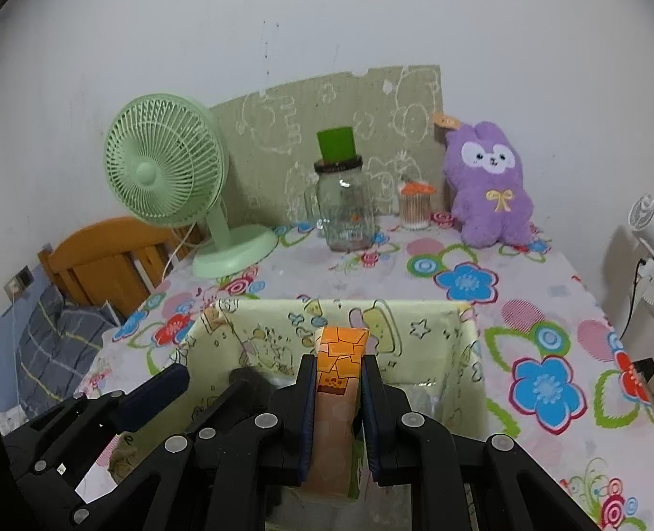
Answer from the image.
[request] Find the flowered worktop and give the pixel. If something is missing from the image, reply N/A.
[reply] (543, 345)
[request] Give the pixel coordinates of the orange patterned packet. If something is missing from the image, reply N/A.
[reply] (336, 392)
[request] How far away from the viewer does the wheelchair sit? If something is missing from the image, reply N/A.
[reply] N/A
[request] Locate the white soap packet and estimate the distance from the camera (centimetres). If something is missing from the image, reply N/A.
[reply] N/A
